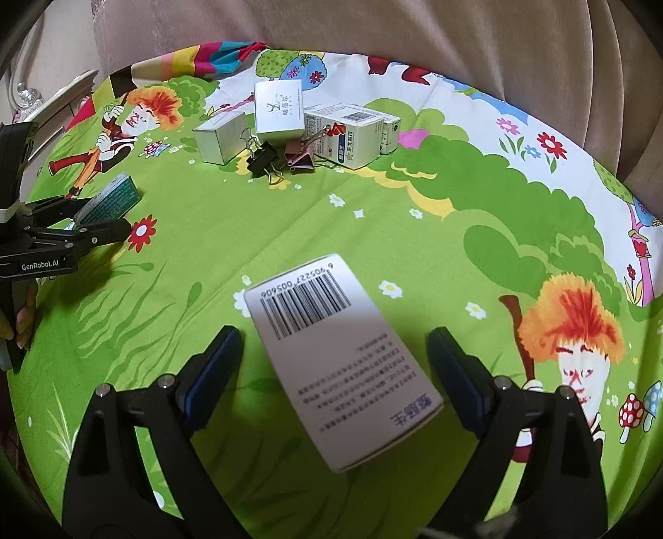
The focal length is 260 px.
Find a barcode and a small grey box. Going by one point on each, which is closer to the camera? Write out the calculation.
Barcode: pixel (306, 303), depth: about 8.3 cm
Small grey box: pixel (219, 137), depth: about 19.5 cm
Depths: 8.3 < 19.5
Closer to the camera: barcode
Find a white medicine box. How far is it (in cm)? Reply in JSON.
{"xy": [348, 135], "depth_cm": 18.2}
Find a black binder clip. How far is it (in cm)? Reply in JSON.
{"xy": [262, 159], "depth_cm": 19.0}
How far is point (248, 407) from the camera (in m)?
0.095
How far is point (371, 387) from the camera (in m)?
0.068
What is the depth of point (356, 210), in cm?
17.1
